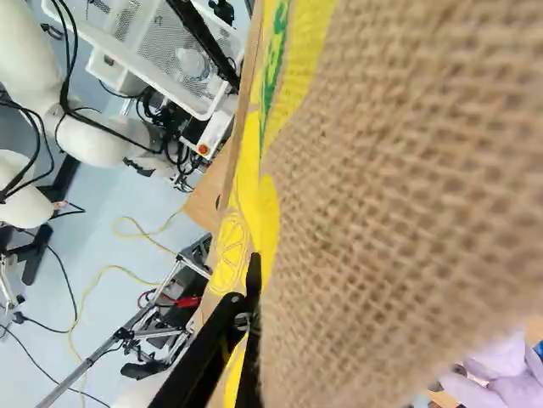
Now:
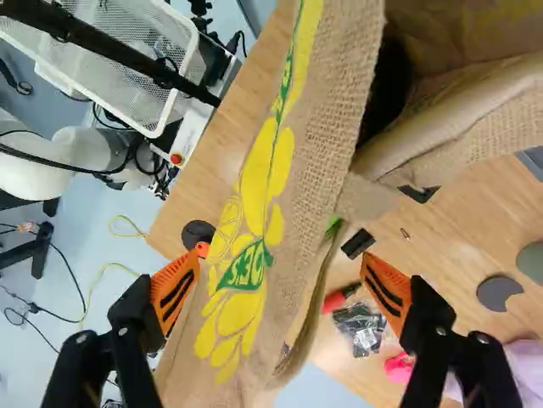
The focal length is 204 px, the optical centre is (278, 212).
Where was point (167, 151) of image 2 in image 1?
[195, 143]
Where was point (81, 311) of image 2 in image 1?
[72, 319]
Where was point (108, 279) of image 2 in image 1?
[105, 282]
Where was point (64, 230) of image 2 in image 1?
[64, 232]
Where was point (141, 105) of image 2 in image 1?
[189, 98]
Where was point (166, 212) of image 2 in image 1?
[204, 183]
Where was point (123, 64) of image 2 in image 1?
[211, 55]
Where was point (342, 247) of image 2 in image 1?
hidden
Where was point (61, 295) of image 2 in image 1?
[51, 302]
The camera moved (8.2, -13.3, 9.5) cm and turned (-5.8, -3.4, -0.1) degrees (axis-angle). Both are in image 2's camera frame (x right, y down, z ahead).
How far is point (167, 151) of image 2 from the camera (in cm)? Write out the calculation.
Same point in image 1: (195, 143)
Lens distortion: small
With the camera's turn undone = (195, 143) rotated by (5.8, 3.4, 0.1) degrees = (206, 121)
Shift in x = 206 - 167 = 39 px
Pixels from centre = 206 - 278 = -72 px
Depth = (focal length * move right - pixels from centre * move ahead) / shift = (204 * 8.2 - (-72) * 9.5) / 39 = (1672.8 - (-684)) / 39 = 2356.8 / 39 = 60.4 cm
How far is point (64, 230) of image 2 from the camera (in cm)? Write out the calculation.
Same point in image 1: (64, 232)
Lens distortion: small
With the camera's turn undone = (64, 232) rotated by (5.8, 3.4, 0.1) degrees = (89, 210)
Shift in x = 89 - 64 = 25 px
Pixels from centre = 89 - 278 = -189 px
Depth = (focal length * move right - pixels from centre * move ahead) / shift = (204 * 8.2 - (-189) * 9.5) / 25 = (1672.8 - (-1795.5)) / 25 = 3468.3 / 25 = 138.7 cm
